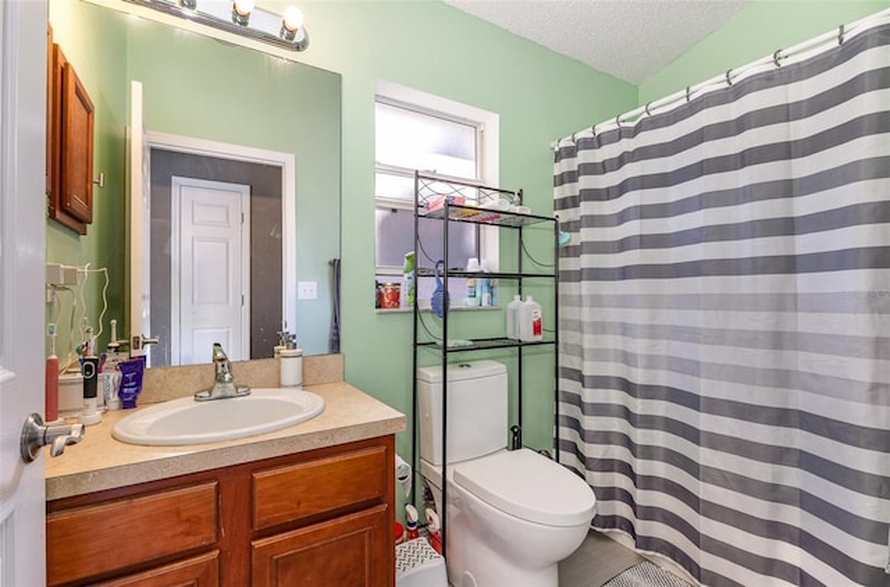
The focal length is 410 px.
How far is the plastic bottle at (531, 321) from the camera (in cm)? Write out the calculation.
Edges: (529, 295), (530, 341)
Actual size ≈ 21.9 cm
Apparent size = √((530 − 529)² + (341 − 295)²) = 46 px
Depth = focal length × actual size / apparent size = 410 × 21.9 / 46 = 195.2 cm
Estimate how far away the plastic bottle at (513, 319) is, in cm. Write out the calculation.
Edges: (515, 294), (511, 339)
Actual size ≈ 21.5 cm
Apparent size = √((515 − 511)² + (339 − 294)²) = 45 px
Depth = focal length × actual size / apparent size = 410 × 21.5 / 45 = 195.9 cm
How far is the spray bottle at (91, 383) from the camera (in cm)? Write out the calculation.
Edges: (90, 328), (90, 425)
Actual size ≈ 24.6 cm
Apparent size = 425 − 328 = 97 px
Depth = focal length × actual size / apparent size = 410 × 24.6 / 97 = 104.0 cm
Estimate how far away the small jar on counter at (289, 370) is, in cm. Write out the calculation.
Edges: (290, 349), (291, 387)
Actual size ≈ 13.5 cm
Apparent size = √((291 − 290)² + (387 − 349)²) = 38 px
Depth = focal length × actual size / apparent size = 410 × 13.5 / 38 = 145.7 cm
